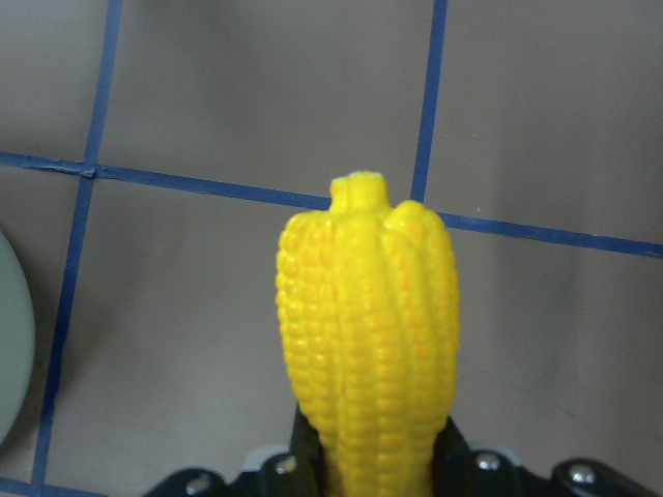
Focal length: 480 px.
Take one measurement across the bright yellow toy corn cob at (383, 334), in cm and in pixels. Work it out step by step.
True span ~ 4.7 cm
Edges: (280, 334), (458, 334)
Span in the image = 458 - 280 = 178 px
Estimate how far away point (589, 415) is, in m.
0.340
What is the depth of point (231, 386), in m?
0.348
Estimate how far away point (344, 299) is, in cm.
11.4
